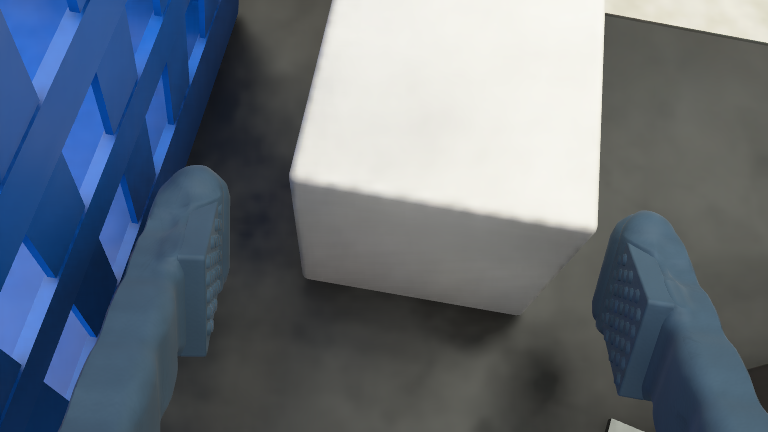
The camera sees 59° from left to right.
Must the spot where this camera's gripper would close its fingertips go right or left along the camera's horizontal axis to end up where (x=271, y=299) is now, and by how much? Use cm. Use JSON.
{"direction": "left", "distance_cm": 4.3}

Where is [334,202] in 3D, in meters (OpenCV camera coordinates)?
(-0.011, -0.003, 0.158)

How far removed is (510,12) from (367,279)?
85 mm

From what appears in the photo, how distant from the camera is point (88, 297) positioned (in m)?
0.157

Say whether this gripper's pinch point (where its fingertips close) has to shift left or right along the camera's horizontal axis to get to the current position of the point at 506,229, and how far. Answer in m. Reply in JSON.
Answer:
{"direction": "right", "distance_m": 0.020}

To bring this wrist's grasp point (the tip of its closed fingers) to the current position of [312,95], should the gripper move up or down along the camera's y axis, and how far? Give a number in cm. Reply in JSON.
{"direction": "up", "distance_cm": 3.6}

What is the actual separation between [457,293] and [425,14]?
81 millimetres

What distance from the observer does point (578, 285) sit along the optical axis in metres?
0.219

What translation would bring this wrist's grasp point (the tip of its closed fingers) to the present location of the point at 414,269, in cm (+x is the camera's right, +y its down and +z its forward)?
(0.0, 0.7, 1.3)

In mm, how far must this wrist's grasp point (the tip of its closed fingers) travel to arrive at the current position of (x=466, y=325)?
47

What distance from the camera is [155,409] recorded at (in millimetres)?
111

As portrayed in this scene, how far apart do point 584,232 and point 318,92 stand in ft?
0.225

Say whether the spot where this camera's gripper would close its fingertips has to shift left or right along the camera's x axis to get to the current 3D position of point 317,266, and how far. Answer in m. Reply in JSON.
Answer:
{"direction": "left", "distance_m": 0.028}

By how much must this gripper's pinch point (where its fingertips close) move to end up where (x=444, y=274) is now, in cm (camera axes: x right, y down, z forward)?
(0.8, 0.8, 1.3)

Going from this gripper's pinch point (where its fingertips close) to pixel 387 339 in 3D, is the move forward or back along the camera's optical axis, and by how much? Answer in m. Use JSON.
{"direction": "forward", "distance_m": 0.032}

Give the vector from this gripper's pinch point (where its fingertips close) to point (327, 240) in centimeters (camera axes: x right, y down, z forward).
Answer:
(-2.3, -0.2, 0.4)

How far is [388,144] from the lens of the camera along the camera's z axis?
0.155 meters

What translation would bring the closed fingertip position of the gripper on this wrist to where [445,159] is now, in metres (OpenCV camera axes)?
(0.006, -0.021, -0.022)

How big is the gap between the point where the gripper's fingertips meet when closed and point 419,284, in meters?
0.027

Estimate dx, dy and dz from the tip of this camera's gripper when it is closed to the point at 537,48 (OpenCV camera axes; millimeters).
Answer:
(30, -50, -7)
